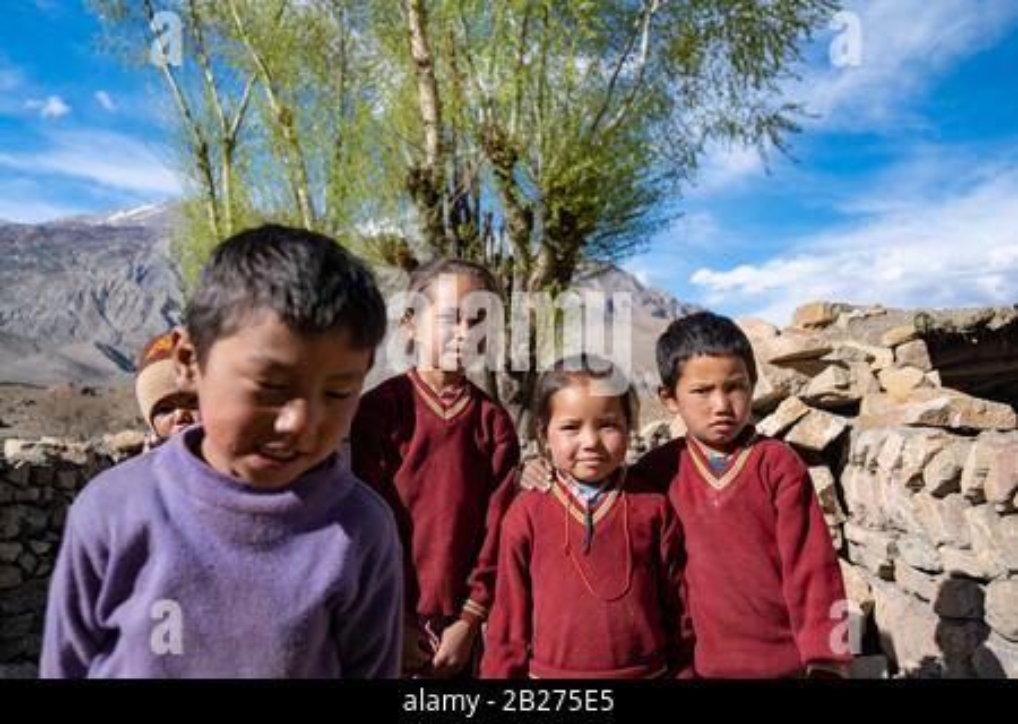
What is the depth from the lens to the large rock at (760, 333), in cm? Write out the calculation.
Edge pixels: (738, 326), (777, 326)
Real span parallel to the image plane ≈ 31.1 cm
Apparent span = 777 - 738 = 39 px
Focal length ≈ 800 px
Depth = focal length × real span / apparent span = 800 × 31.1 / 39 = 637.9 cm
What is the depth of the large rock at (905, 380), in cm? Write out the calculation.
Edge pixels: (880, 388), (937, 373)
Real span parallel to the image plane ≈ 38.7 cm
Apparent span = √((937 - 880)² + (388 - 373)²) = 59 px
Depth = focal length × real span / apparent span = 800 × 38.7 / 59 = 524.7 cm
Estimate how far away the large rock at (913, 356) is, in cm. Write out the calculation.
Edge pixels: (894, 355), (930, 355)
Real span parallel to the image plane ≈ 27.4 cm
Apparent span = 930 - 894 = 36 px
Depth = focal length × real span / apparent span = 800 × 27.4 / 36 = 608.9 cm
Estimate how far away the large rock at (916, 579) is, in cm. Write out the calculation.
Edge pixels: (893, 572), (939, 590)
Real span parallel to the image plane ≈ 23.4 cm
Apparent span = √((939 - 893)² + (590 - 572)²) = 49 px
Depth = focal length × real span / apparent span = 800 × 23.4 / 49 = 382.0 cm
